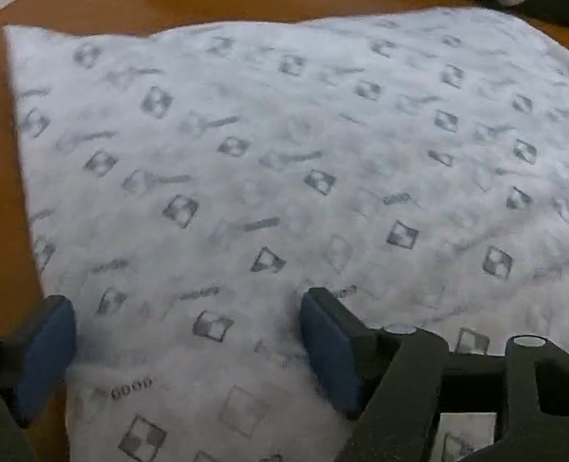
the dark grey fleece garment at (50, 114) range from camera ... Dark grey fleece garment not found
the point at (70, 260) depth ... 15.7 cm
